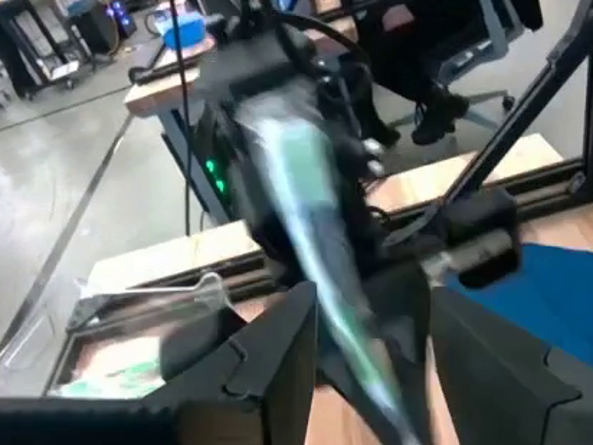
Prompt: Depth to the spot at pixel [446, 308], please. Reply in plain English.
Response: In camera coordinates, the spot at pixel [446, 308] has a depth of 9 centimeters.

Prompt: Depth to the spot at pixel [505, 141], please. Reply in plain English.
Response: In camera coordinates, the spot at pixel [505, 141] has a depth of 51 centimeters.

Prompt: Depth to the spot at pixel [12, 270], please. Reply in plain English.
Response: In camera coordinates, the spot at pixel [12, 270] has a depth of 293 centimeters.

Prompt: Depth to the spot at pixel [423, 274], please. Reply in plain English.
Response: In camera coordinates, the spot at pixel [423, 274] has a depth of 22 centimeters.

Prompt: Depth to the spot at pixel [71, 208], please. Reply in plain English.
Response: In camera coordinates, the spot at pixel [71, 208] has a depth of 334 centimeters.

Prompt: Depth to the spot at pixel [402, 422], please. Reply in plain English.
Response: In camera coordinates, the spot at pixel [402, 422] has a depth of 17 centimeters.

